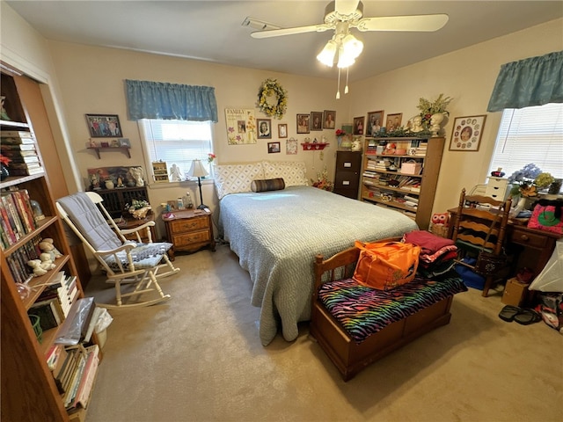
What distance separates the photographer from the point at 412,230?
2.04 metres

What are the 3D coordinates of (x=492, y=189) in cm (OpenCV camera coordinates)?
(222, -23, 234)

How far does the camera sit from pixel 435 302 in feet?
5.09

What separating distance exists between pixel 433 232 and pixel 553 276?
1130 mm

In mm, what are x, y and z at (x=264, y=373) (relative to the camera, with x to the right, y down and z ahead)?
(-113, 1066, 1460)

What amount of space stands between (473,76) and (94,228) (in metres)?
4.25

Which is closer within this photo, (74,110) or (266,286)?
(266,286)

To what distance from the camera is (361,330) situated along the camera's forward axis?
4.18ft

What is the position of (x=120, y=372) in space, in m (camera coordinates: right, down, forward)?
(-1.07, 1.07, 1.47)

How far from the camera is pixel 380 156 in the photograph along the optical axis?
11.8 ft

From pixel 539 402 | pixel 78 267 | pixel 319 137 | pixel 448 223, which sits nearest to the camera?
pixel 539 402

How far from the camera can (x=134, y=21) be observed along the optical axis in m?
1.96

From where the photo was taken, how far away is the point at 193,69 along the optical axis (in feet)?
9.66

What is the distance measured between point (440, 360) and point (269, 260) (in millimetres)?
1361

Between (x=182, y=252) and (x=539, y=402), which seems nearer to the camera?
(x=539, y=402)

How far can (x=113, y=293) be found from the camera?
2242 mm

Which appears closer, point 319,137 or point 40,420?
point 40,420

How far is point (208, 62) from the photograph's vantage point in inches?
118

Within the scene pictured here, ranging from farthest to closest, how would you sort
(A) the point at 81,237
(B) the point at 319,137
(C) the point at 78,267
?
(B) the point at 319,137
(C) the point at 78,267
(A) the point at 81,237

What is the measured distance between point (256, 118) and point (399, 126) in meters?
2.19

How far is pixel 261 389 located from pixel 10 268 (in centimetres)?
147

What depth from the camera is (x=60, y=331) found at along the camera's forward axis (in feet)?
3.95

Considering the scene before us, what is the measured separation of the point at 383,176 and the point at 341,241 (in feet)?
7.86
